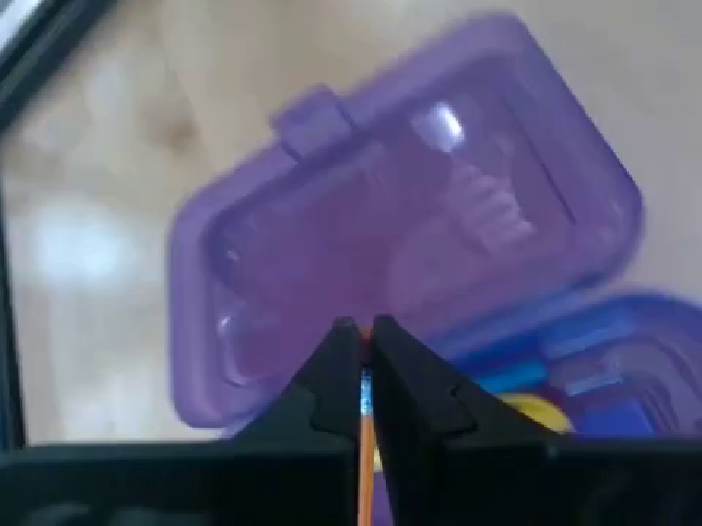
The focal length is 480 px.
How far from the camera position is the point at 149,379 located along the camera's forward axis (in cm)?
28.3

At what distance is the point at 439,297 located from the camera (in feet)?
0.673

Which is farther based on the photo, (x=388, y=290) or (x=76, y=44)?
(x=76, y=44)

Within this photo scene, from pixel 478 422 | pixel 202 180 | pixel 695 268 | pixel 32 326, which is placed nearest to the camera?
pixel 478 422

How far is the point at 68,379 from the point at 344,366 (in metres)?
0.322

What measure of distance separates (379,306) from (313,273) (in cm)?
4.2

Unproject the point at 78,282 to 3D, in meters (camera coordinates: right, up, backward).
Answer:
(-0.204, -0.015, -0.343)

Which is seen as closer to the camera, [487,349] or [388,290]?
[487,349]

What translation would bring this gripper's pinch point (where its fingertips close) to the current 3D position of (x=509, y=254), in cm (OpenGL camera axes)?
(5.9, 2.1, -8.6)

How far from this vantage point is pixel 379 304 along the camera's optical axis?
0.219 m

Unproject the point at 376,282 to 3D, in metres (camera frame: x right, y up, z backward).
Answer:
(0.012, -0.009, -0.222)

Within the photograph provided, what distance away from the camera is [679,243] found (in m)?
0.171

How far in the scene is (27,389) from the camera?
1.129ft

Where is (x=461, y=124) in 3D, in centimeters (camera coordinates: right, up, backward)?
(5.1, 6.4, -22.1)

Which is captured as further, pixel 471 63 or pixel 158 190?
pixel 158 190

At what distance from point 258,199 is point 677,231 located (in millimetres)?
196

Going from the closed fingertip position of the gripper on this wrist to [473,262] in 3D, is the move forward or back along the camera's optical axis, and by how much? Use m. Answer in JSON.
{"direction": "forward", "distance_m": 0.093}

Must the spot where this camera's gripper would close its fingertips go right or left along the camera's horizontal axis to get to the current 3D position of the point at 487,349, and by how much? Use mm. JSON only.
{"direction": "right", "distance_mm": 48}

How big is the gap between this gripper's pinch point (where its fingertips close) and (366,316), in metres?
0.111

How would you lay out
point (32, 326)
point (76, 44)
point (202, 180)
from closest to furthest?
point (202, 180), point (32, 326), point (76, 44)

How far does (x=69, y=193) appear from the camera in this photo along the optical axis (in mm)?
378

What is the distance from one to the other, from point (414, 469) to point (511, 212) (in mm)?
147

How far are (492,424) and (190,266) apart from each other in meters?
0.251

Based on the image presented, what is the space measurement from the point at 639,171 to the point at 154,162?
0.958 ft

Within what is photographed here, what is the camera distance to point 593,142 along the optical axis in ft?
0.628

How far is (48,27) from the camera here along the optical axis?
0.431m

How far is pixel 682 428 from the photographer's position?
15.9 cm
